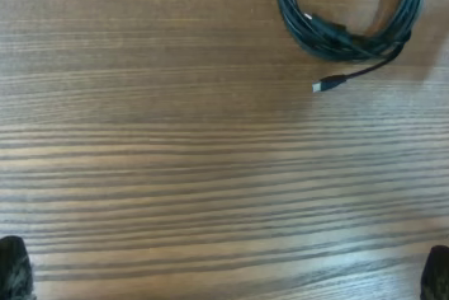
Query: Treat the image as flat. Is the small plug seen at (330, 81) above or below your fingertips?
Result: Above.
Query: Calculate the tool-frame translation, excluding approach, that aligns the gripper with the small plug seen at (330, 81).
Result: Right: 8.1cm / down: 5.0cm.
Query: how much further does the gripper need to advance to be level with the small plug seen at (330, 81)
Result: 24.4cm.
